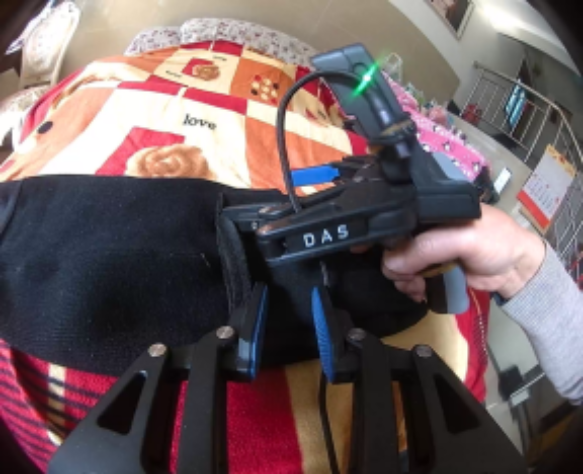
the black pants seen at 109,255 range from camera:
9 cm.
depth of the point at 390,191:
10 cm.
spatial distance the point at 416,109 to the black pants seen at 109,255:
164 cm.
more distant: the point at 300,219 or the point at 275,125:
The point at 275,125.
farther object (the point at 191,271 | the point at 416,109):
The point at 416,109.
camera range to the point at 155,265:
11 cm.
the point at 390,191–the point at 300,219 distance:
5 cm.
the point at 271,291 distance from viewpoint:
13 cm.
